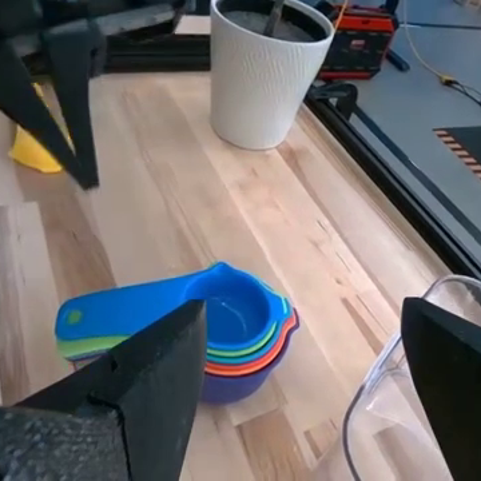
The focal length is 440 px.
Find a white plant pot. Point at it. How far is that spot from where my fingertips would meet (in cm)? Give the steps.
Where the fingertips would meet: at (311, 314), depth ≈ 10.9 cm
White plant pot: at (265, 67), depth ≈ 42.9 cm
Forward = object depth − fingertip depth = 42.9 − 10.9 = 32.0 cm
Right of the fingertips ≈ -1.5 cm
Down from the fingertips ≈ -19.0 cm
Distance = √(forward² + right² + down²) = √(32.0² + (-1.5)² + (-19.0)²) = 37.2 cm
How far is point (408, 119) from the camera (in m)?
2.558
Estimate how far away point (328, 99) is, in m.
0.604
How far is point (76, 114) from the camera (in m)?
0.227
